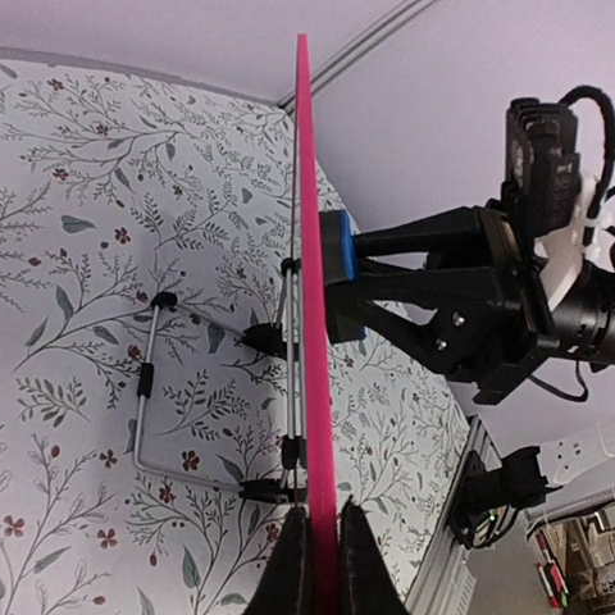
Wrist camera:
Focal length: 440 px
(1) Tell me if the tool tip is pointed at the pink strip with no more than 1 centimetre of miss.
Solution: No.
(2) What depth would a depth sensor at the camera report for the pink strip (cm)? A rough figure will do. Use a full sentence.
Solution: The camera is separated from the pink strip by 11 centimetres.
